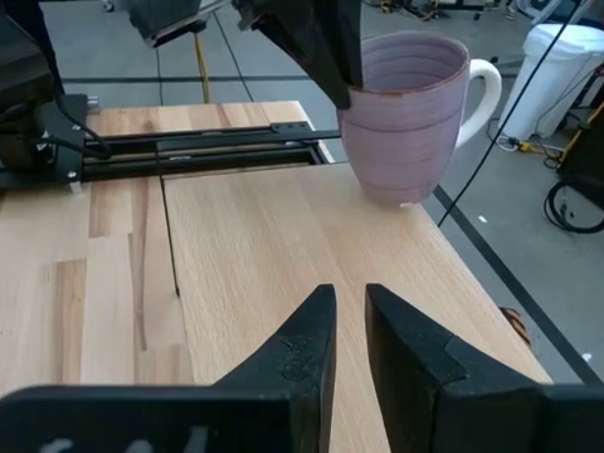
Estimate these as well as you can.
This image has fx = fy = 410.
Does the camera see the point at (120, 313) at a greater distance than the point at (475, 48)? Reply YES or NO.
NO
quick q: the point at (164, 83) farther from cam than the point at (128, 27)? Reply YES or NO.
NO
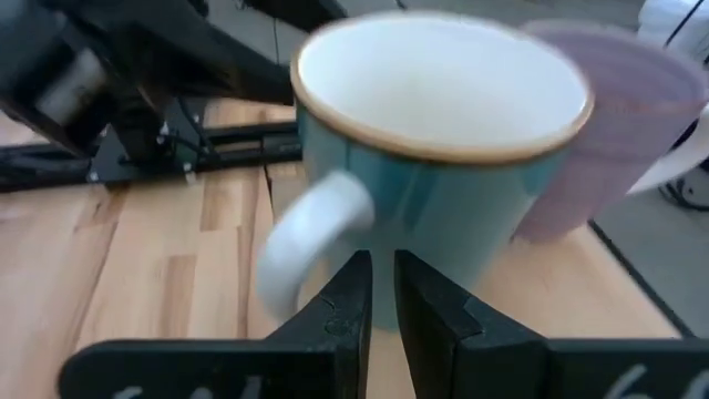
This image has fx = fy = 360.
Does the camera see the point at (519, 276) at a greater distance than the point at (18, 299)? Reply YES or NO.
NO
quick q: the point at (98, 31) farther from cam than the point at (365, 325)? Reply YES or NO.
YES
